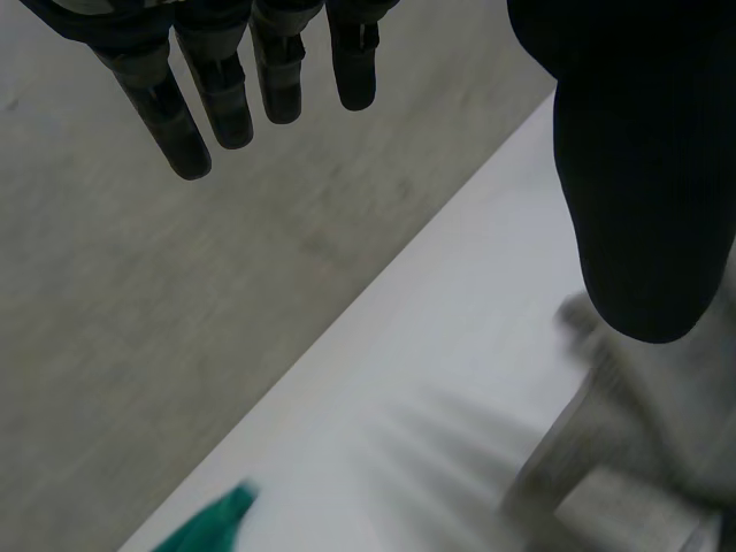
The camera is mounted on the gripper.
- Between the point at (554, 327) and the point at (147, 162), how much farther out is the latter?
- 27.7 cm
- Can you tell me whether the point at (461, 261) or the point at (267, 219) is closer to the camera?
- The point at (461, 261)
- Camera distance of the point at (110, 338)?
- 59.0 cm
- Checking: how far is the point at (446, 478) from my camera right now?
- 28.8 cm
